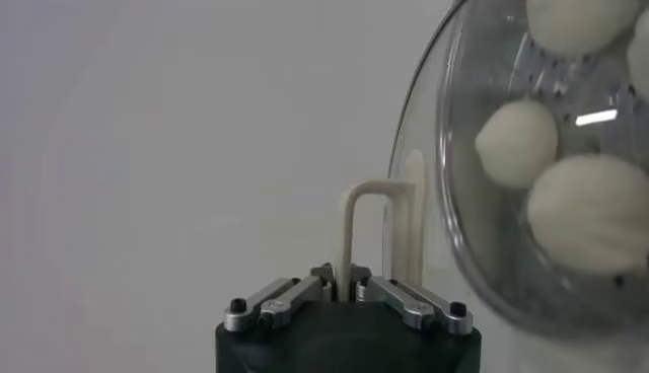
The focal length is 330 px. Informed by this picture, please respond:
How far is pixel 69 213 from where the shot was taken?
1.813 ft

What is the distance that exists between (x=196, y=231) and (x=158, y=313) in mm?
151

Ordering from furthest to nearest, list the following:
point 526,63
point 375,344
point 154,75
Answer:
point 154,75 > point 526,63 > point 375,344

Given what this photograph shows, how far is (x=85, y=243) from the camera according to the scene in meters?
0.553

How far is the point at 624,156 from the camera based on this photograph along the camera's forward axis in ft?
0.694

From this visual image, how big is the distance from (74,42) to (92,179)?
227mm

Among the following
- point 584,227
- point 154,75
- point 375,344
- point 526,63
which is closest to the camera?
point 375,344

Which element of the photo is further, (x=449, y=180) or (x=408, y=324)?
(x=449, y=180)

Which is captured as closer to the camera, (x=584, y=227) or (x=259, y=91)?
(x=584, y=227)

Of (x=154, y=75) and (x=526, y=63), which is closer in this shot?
(x=526, y=63)

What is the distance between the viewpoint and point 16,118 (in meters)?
0.550

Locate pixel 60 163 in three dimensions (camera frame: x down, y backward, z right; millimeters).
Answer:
(-40, -551, -444)

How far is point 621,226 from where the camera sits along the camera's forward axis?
181 mm

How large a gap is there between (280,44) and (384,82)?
18.0 cm

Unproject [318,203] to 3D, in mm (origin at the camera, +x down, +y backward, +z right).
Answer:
(25, -545, -12)

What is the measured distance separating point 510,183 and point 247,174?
386 millimetres

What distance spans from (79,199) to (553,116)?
66.6 cm

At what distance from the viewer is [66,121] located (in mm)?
548

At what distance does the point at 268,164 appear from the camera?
54.5 cm

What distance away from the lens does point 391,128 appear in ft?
1.778

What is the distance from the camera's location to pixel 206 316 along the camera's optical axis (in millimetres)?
548

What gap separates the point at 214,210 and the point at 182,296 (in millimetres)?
153

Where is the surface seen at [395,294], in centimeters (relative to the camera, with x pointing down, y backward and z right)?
(5.5, -17.1, 3.6)
